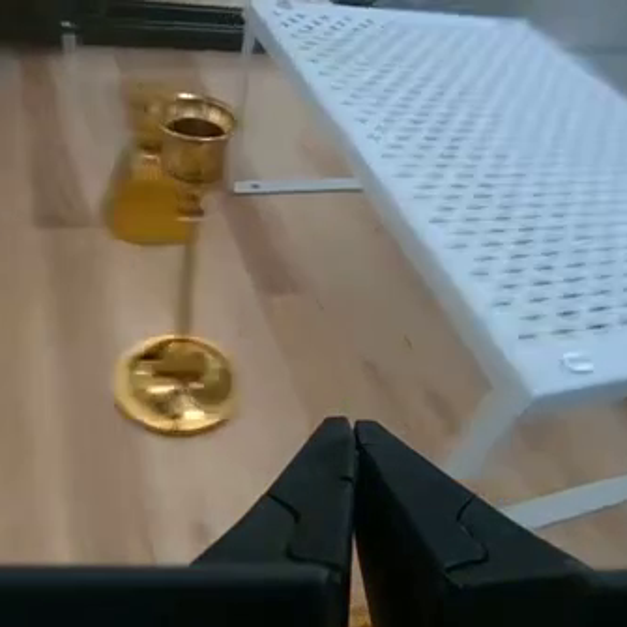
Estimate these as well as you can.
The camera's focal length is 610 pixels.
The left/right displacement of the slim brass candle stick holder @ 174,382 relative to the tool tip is 7 centimetres to the left.
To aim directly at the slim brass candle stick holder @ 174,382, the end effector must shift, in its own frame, down.
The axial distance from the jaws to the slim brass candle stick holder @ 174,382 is 20 centimetres.
